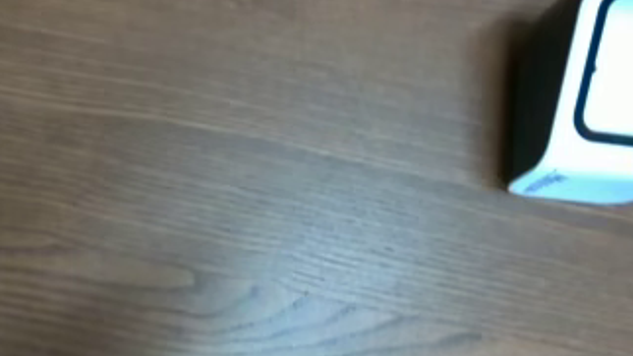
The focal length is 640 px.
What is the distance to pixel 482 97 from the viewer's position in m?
0.444

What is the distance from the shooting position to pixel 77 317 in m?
0.360

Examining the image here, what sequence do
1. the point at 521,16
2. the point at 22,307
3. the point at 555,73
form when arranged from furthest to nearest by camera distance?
the point at 521,16
the point at 555,73
the point at 22,307

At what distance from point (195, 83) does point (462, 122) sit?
0.578 ft

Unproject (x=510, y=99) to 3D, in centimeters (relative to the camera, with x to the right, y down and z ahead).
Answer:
(12.6, -5.1, 44.8)

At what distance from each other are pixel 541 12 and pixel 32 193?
0.356 metres

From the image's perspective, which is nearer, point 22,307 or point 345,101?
point 22,307

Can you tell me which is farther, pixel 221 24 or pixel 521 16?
pixel 521 16

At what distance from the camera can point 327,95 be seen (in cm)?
41.9

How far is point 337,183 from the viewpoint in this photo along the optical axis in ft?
1.348

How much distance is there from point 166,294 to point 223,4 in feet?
0.613

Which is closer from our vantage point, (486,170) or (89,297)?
(89,297)

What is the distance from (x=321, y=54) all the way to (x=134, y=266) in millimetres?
180

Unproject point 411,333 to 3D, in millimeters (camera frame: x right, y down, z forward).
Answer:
(59, 98, 406)

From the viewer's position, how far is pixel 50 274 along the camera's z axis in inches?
14.20

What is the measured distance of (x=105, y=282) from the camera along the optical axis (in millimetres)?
367

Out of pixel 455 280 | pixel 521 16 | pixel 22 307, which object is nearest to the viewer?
pixel 22 307

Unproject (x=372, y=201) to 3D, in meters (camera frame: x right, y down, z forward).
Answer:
(0.034, 0.016, 0.414)

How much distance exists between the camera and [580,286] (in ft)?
1.437

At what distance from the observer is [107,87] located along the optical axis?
38.7cm

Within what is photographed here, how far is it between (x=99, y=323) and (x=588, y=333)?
0.314 meters

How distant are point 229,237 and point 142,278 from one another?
58 millimetres

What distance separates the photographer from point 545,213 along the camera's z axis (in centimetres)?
44.0
